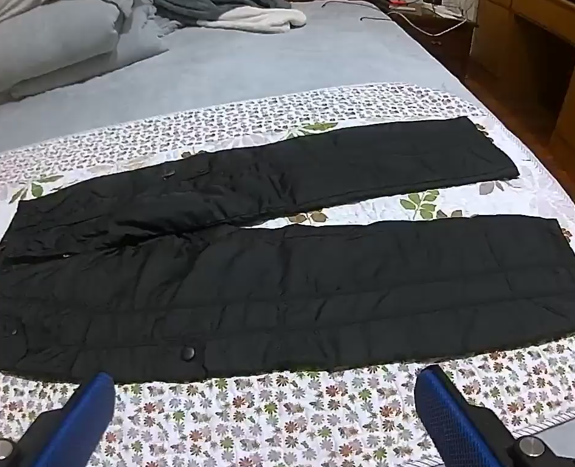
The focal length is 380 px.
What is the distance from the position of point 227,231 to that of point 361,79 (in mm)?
613

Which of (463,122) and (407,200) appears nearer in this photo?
(407,200)

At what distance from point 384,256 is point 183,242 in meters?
0.279

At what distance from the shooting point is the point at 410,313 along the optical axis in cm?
41.4

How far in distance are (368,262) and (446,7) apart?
1975mm

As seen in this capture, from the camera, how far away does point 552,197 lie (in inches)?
22.02

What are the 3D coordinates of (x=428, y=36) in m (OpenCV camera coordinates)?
(0.732, -1.023, 1.631)

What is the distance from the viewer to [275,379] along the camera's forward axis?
0.379m

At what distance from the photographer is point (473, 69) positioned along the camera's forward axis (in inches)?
80.92

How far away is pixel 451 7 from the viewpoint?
1748 millimetres

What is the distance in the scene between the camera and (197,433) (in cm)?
34.0

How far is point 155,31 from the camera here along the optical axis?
114.3cm

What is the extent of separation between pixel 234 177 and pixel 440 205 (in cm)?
34.1

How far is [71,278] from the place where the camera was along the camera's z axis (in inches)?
18.78

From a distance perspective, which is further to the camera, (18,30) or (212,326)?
(18,30)

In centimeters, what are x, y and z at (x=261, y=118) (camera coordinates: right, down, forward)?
(-5.4, -25.3, 78.7)

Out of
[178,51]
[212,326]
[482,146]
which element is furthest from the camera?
[178,51]

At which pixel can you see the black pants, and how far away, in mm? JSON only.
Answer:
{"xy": [265, 268], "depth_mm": 474}
